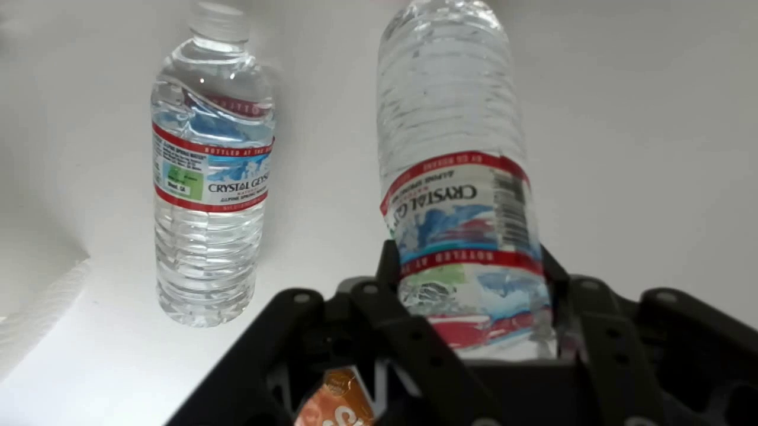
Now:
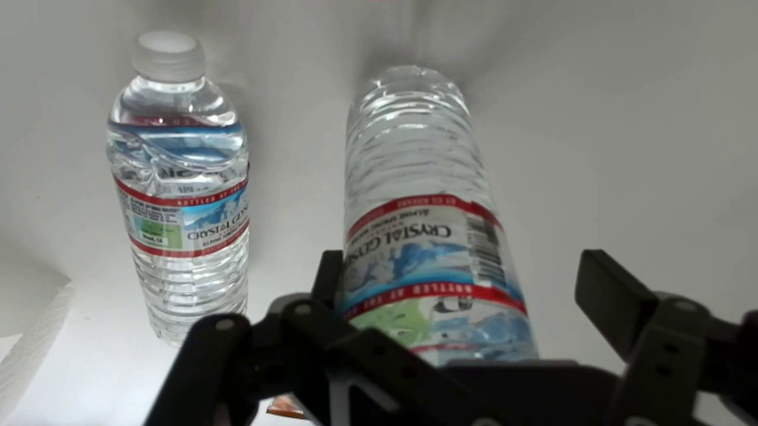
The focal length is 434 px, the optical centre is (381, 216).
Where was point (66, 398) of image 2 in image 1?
[55, 395]
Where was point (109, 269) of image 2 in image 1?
[127, 249]
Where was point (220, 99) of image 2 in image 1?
[257, 68]
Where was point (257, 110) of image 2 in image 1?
[289, 93]
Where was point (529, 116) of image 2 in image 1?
[543, 123]
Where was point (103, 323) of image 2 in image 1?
[109, 310]
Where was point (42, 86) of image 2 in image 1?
[106, 55]
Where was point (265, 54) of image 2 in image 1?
[303, 41]
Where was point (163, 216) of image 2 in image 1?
[190, 162]
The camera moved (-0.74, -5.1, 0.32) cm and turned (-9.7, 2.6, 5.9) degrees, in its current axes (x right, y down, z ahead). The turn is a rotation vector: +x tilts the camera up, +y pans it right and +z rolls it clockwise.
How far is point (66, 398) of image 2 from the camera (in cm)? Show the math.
Same point in image 1: (55, 395)
Lens distortion: small
Corrected for the turn = (55, 395) rotated by (9.7, -2.6, -5.9) degrees = (60, 350)
Parallax in y = 350 - 398 = -48 px
Pixels from centre = 350 - 216 = 134 px
Depth = (focal length · move down - pixels from centre · move ahead) / parallax = (434 · (-5.1) - 134 · 0.32) / (-48) = (-2213.4 - 42.88) / (-48) = -2256.28 / (-48) = 47.0 cm
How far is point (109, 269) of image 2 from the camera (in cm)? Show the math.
Same point in image 1: (127, 249)
Lens distortion: small
Corrected for the turn = (127, 249) rotated by (9.7, -2.6, -5.9) degrees = (102, 203)
Parallax in y = 203 - 269 = -66 px
Pixels from centre = 203 - 216 = -13 px
Depth = (focal length · move down - pixels from centre · move ahead) / parallax = (434 · (-5.1) - (-13) · 0.32) / (-66) = (-2213.4 - (-4.16)) / (-66) = -2209.24 / (-66) = 33.5 cm
